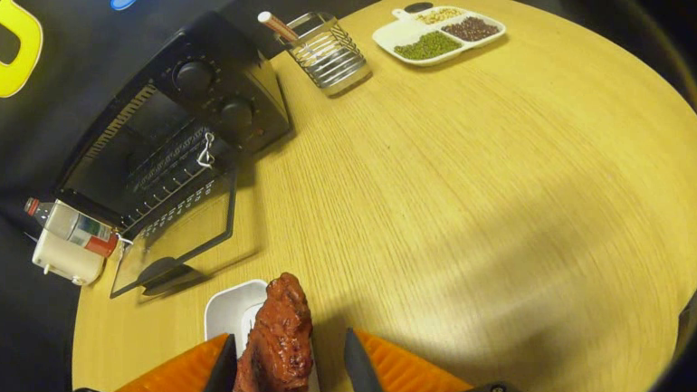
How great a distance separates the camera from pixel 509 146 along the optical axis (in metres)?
0.20

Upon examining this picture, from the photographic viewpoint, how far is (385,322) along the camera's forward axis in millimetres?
173

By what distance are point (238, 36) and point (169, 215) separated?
0.33m

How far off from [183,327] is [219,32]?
0.40m

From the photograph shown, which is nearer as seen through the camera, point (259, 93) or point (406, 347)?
point (406, 347)

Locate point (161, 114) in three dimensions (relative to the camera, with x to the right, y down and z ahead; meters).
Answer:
(-0.412, -0.224, 0.538)

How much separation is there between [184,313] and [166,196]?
0.568 ft

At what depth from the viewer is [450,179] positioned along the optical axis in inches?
8.36

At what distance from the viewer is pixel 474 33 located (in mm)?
270

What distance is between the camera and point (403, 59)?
0.30m

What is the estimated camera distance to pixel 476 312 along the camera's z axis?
0.495ft

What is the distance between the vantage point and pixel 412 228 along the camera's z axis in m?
0.21

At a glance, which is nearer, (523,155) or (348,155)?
(523,155)

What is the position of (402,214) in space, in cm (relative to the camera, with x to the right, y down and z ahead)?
(4.1, 1.5, 21.7)

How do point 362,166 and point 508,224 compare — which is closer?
point 508,224

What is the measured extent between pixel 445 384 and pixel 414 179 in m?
0.17

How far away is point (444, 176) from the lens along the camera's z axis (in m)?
0.22
